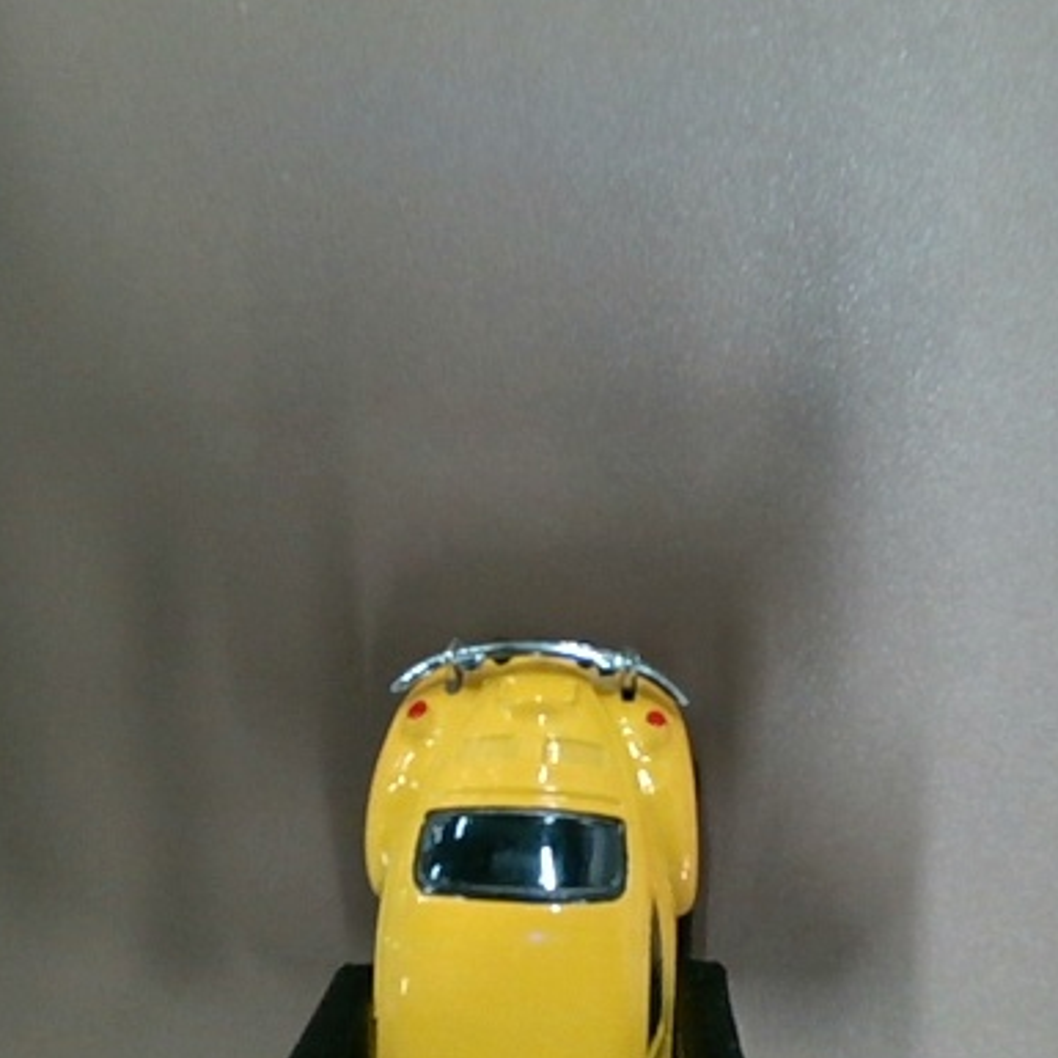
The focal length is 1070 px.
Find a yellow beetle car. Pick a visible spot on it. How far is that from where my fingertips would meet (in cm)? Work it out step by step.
Where the fingertips would meet: at (527, 1022), depth ≈ 16.4 cm
Yellow beetle car: at (534, 856), depth ≈ 13.1 cm
Ahead = object depth - fingertip depth = 13.1 - 16.4 = -3.3 cm
Right of the fingertips ≈ 0.3 cm
Down from the fingertips ≈ -3.3 cm
Total distance = √(ahead² + right² + down²) = √((-3.3)² + 0.3² + (-3.3)²) = 4.7 cm
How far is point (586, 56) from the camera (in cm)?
13.2
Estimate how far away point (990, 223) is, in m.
0.136
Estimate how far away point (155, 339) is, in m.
0.146
